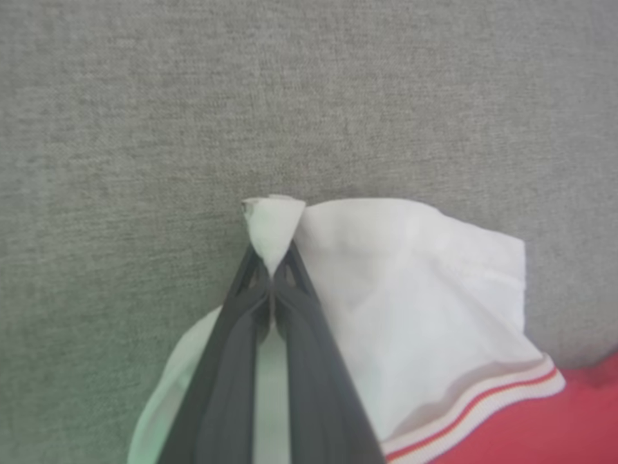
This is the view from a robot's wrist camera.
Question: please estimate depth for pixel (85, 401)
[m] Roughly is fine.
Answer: approx. 0.10 metres

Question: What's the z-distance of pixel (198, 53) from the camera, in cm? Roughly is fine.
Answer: approx. 10 centimetres

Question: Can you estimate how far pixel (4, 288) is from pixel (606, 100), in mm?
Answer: approx. 269 millimetres

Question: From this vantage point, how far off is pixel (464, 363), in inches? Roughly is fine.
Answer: approx. 5 inches

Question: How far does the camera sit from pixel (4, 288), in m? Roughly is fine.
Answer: approx. 0.09 metres

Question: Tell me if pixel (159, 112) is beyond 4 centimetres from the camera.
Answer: yes

